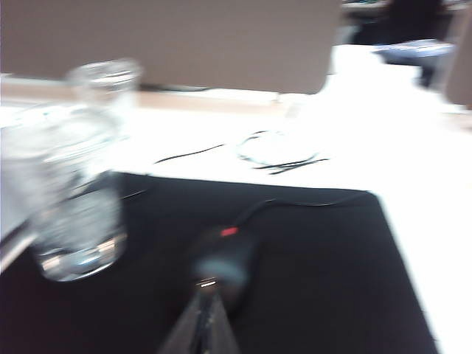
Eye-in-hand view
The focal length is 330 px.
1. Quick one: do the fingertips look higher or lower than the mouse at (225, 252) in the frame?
Lower.
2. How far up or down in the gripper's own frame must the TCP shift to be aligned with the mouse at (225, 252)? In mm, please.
Down by 119 mm.
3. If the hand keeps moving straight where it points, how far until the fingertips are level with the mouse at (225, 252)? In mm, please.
Approximately 143 mm.
